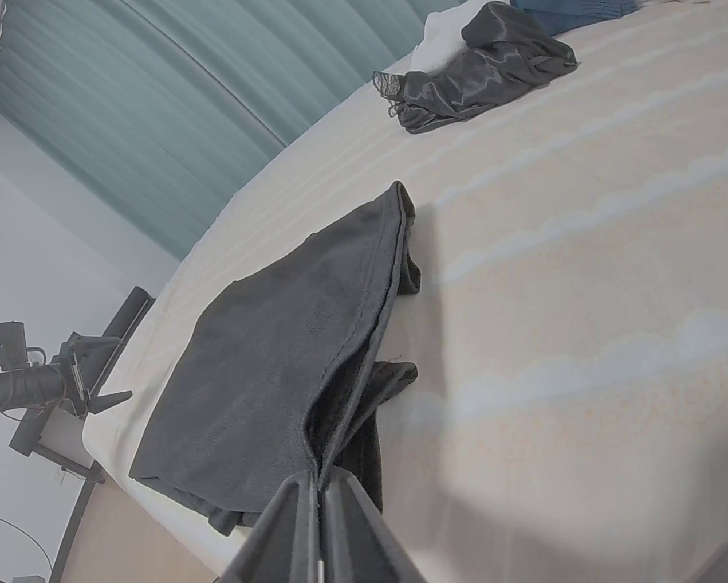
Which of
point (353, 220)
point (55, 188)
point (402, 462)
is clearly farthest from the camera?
point (55, 188)

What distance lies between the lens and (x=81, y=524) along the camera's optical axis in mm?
1367

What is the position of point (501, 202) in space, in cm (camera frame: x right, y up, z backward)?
(8.4, 5.5, -17.5)

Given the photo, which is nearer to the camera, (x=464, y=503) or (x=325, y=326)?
(x=464, y=503)

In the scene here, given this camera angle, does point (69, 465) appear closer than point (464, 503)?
No

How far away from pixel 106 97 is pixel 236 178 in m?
1.11

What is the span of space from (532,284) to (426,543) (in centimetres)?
11.1

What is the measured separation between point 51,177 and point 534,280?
319.3cm

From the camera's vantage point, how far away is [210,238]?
989mm

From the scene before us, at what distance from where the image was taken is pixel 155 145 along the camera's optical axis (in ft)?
5.35

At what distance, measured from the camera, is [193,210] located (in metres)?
2.04

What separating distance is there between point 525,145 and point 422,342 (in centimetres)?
16.3

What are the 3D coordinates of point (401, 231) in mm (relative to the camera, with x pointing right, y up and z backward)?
(21, 33, -164)

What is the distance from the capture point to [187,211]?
205.8cm

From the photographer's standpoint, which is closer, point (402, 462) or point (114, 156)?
point (402, 462)

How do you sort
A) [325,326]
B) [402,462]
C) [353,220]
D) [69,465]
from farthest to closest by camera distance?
[69,465] → [353,220] → [325,326] → [402,462]

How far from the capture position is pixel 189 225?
2.15 m

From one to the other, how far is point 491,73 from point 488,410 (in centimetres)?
29.1

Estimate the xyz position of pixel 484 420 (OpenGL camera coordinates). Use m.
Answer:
(0.045, -0.045, -0.101)

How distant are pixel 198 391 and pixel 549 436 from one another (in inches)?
9.64

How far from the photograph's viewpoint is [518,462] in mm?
83

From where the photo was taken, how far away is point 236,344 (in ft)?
0.74

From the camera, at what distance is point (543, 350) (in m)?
0.10
